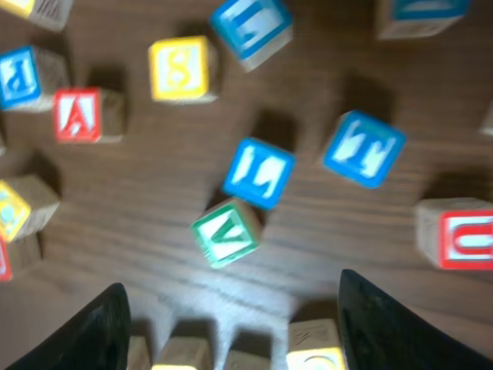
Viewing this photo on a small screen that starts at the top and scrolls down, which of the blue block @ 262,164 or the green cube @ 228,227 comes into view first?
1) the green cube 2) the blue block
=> 2
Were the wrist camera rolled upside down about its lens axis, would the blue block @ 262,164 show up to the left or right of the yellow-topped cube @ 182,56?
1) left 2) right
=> 1
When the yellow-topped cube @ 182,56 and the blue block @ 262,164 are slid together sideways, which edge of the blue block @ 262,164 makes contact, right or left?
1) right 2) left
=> 2
